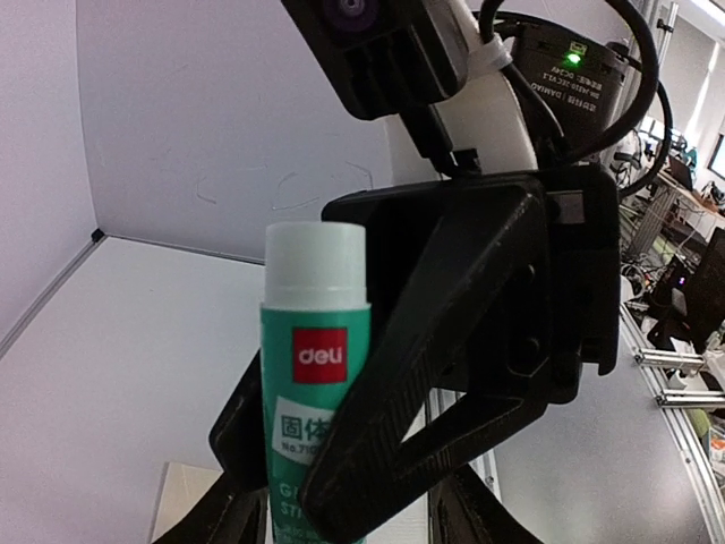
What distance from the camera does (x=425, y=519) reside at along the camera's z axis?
0.223ft

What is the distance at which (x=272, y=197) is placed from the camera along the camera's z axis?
737 mm

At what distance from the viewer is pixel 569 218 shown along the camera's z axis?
0.095 metres

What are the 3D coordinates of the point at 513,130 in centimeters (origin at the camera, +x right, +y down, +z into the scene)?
(4.8, -4.0, 10.3)

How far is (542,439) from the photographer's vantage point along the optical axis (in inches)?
20.29

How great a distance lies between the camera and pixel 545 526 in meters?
0.393

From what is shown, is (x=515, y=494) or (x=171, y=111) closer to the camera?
(x=515, y=494)

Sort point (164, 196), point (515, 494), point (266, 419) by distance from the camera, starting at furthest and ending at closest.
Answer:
1. point (164, 196)
2. point (515, 494)
3. point (266, 419)

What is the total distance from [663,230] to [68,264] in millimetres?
3992

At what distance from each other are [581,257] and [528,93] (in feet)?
0.181

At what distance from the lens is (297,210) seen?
748 mm

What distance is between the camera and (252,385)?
0.231ft

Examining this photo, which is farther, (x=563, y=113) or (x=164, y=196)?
(x=164, y=196)

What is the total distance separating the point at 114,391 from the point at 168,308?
192 millimetres

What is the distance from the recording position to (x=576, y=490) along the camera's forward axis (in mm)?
439

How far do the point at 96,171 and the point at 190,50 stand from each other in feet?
1.191

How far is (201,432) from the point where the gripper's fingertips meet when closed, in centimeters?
45.2

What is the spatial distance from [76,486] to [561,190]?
0.563 m

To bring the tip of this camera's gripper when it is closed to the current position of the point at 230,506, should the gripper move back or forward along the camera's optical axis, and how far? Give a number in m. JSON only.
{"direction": "back", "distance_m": 0.030}

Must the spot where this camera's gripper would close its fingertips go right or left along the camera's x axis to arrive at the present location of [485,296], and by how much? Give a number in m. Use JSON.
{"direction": "right", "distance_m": 0.026}

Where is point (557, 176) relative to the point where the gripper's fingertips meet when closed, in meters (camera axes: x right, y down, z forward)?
(0.057, -0.077, 0.001)

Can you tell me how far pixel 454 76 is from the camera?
0.083 m

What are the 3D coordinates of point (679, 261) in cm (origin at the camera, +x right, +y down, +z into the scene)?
(227.1, -3.2, 201.5)

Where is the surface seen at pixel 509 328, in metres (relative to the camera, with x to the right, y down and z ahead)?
(0.039, 0.015, 0.090)

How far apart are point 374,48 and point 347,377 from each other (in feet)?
0.245

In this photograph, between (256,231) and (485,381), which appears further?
(256,231)

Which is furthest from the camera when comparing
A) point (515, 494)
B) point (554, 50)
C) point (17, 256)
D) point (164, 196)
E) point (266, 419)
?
point (164, 196)
